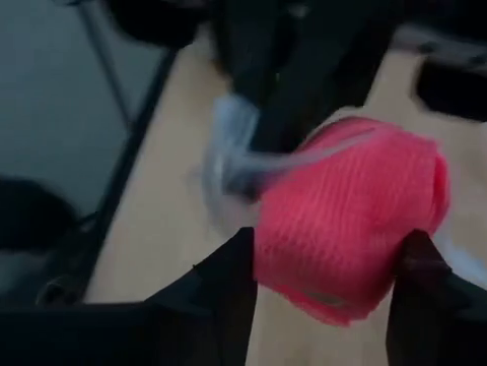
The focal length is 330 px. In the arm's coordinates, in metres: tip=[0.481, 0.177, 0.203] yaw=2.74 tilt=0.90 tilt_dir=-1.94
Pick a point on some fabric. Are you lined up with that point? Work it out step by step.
Fabric: pixel (345, 204)
Spot straight below the gripper: (309, 241)
Error right in the image ≈ 0.009 m
Error up in the image ≈ 0.003 m
Image right, in the arm's axes = (cos(yaw), sin(yaw)) = (cos(2.74), sin(2.74)) = (-0.920, 0.391)
Image up, in the arm's axes = (-sin(yaw), cos(yaw)) = (-0.391, -0.920)
Move = error right × image right + error up × image up = 0.009 × (-0.920, 0.391) + 0.003 × (-0.391, -0.920) = (-0.009, 0.001) m
Goal = tip + move = (0.481, 0.177) + (-0.009, 0.001) = (0.472, 0.178) m
Distance to move = √((-0.009)² + 0.001²) = 0.009 m
Lined up (within 0.02 m)? 0.009 < 0.02, so yes
